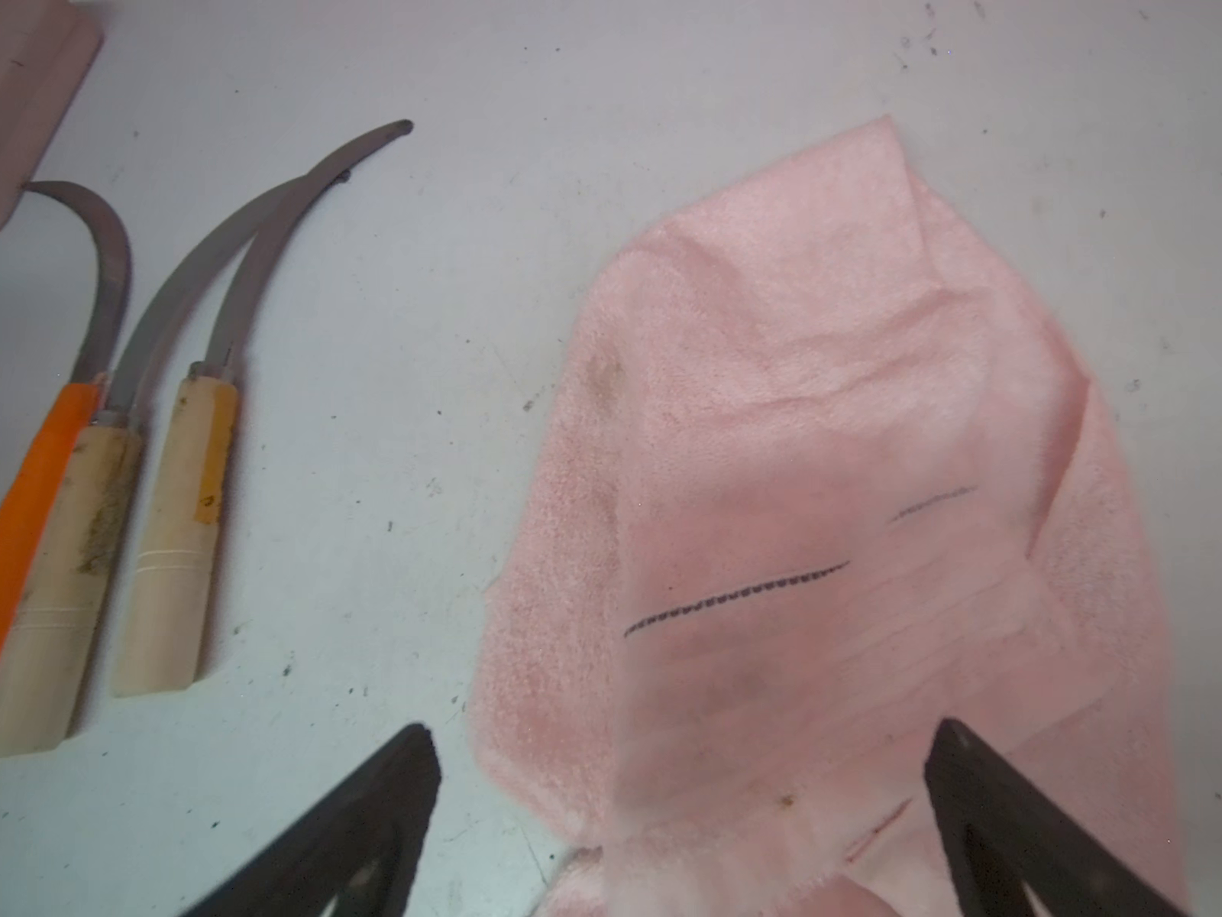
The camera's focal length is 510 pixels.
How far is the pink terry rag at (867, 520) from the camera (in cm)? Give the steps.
Actual size ≈ 23.8 cm
Edge pixels: (515, 542), (1134, 504)
Size in pixels = √((1134 − 515)² + (542 − 504)²) = 620 px
Distance = focal length × actual size / size in pixels = 510 × 23.8 / 620 = 19.6 cm
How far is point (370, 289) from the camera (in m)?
0.262
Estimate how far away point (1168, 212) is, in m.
0.217
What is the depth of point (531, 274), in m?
0.251
